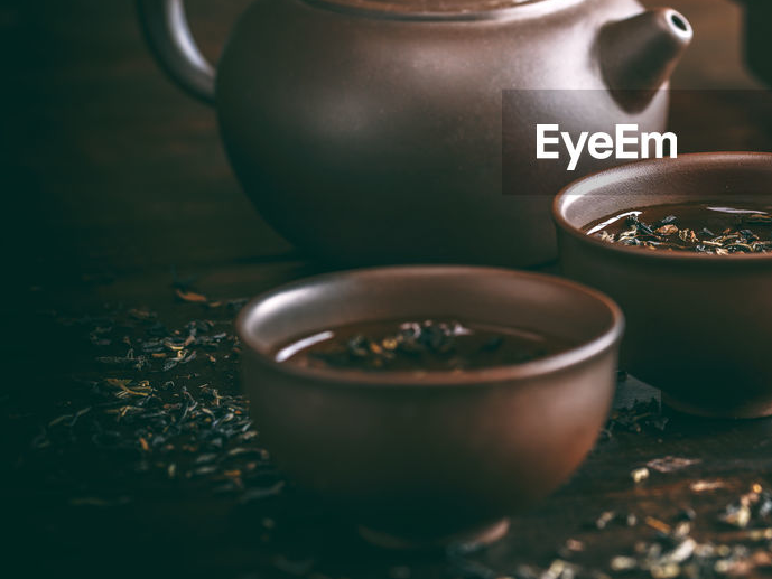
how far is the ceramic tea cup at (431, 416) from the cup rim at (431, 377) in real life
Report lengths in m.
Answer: 0.007m
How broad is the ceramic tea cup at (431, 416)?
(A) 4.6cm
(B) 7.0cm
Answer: B
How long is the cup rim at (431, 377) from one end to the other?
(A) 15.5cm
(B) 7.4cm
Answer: B
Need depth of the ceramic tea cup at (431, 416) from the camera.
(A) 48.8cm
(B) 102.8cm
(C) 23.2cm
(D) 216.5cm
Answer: A
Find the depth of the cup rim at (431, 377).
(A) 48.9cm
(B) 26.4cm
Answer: A
